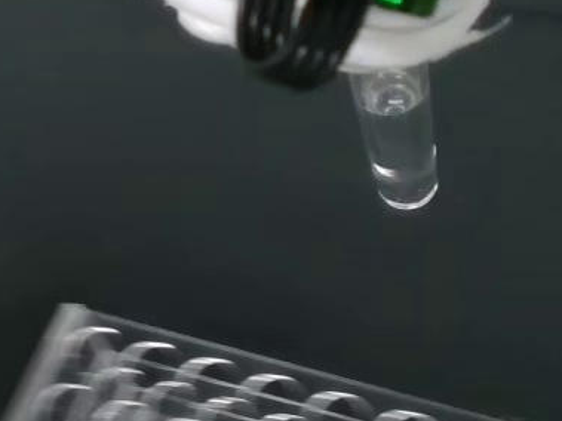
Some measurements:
Which is closest to the camera between the surface at x=91, y=412 and the surface at x=95, y=122?
1: the surface at x=91, y=412
2: the surface at x=95, y=122
1
The surface at x=159, y=94 nearer to the lens than the surface at x=331, y=350?
1: No
2: Yes
1
Now determine: the surface at x=88, y=79 or the surface at x=68, y=343, which is farther from the camera?
1: the surface at x=68, y=343
2: the surface at x=88, y=79
2
how far between the surface at x=159, y=94 and the surface at x=88, y=79
1: 5 cm
2: 9 cm
3: 18 cm
4: 2 cm
1
Distance of the surface at x=306, y=131 from the lens?
1: 24 cm
2: 48 cm
2
